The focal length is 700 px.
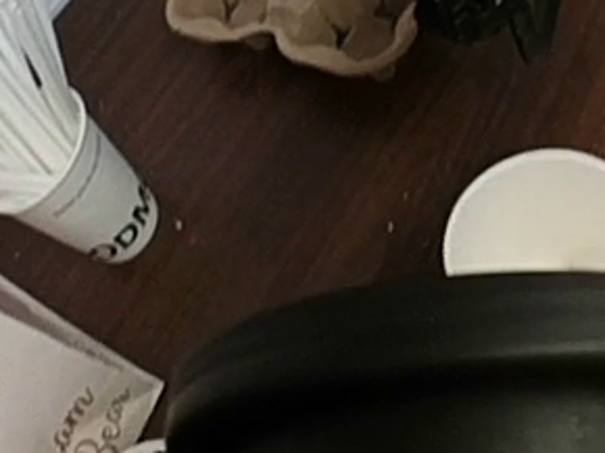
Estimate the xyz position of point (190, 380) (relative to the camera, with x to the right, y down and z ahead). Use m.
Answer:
(-0.013, 0.017, 0.077)

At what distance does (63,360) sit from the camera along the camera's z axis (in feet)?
1.172

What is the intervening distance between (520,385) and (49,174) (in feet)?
1.315

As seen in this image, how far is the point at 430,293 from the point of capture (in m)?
0.062

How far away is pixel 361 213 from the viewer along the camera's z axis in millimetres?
436

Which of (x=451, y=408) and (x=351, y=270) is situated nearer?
(x=451, y=408)

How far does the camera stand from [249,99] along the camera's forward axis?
51.0 cm

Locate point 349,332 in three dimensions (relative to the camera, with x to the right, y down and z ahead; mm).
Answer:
(4, 10, 64)

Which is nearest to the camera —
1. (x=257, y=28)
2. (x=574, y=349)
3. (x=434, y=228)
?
(x=574, y=349)

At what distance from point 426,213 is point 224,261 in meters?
0.136

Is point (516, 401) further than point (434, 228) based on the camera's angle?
No

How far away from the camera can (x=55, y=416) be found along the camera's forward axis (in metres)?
0.373

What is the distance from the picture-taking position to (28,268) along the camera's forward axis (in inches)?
20.62

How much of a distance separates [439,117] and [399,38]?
0.192ft

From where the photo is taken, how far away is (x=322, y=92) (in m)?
0.488

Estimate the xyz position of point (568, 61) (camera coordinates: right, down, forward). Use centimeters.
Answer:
(17.3, -10.7, 42.6)

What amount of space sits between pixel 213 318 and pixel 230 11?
9.92 inches

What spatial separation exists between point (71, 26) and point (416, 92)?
1.183 feet

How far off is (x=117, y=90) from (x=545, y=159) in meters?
0.390

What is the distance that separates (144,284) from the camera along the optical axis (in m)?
0.476

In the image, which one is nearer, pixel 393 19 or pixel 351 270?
pixel 351 270

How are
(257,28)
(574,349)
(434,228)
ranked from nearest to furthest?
1. (574,349)
2. (434,228)
3. (257,28)

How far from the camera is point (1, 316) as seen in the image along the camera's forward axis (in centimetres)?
31.3
